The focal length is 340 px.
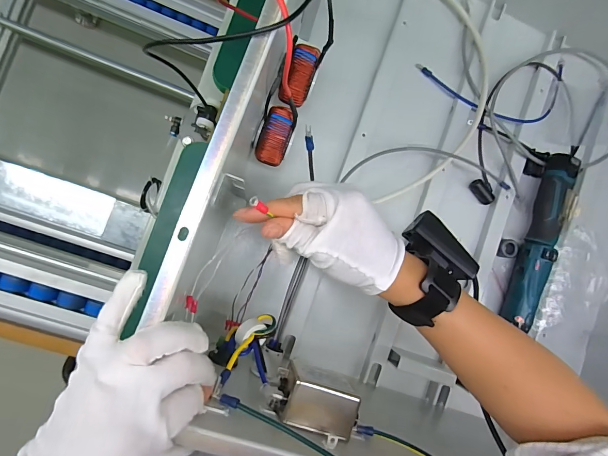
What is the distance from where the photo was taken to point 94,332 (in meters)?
0.227

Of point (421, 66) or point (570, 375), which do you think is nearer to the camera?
point (570, 375)

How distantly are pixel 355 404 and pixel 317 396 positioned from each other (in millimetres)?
35

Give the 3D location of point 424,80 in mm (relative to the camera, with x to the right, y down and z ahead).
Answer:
(180, -221, 510)

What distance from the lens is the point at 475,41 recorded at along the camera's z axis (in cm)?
52.4

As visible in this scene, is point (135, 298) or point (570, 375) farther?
point (570, 375)

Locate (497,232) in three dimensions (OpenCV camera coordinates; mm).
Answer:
(296, 7, 521)

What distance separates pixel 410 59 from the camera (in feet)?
1.660

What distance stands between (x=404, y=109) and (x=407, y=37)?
106 millimetres

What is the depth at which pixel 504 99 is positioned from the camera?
0.573 m

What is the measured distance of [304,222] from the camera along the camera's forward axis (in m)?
0.251

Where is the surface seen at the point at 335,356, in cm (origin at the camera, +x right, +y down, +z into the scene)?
(4.5, 18.4, 48.7)

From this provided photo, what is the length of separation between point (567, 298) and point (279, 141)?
50.4cm

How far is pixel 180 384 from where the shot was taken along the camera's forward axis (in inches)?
8.97

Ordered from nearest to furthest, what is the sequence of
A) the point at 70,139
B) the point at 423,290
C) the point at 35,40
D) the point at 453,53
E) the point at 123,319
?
1. the point at 123,319
2. the point at 423,290
3. the point at 453,53
4. the point at 35,40
5. the point at 70,139

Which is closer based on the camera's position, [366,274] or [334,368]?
[366,274]

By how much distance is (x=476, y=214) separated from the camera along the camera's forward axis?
531 millimetres

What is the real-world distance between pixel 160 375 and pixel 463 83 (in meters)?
0.550

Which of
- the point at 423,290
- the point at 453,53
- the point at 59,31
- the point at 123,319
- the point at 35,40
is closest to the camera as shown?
the point at 123,319

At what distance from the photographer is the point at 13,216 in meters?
0.824

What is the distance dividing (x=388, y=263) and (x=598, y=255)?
1.594ft

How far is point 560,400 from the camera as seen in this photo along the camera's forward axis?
26.4 centimetres

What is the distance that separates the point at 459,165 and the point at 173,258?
430 mm
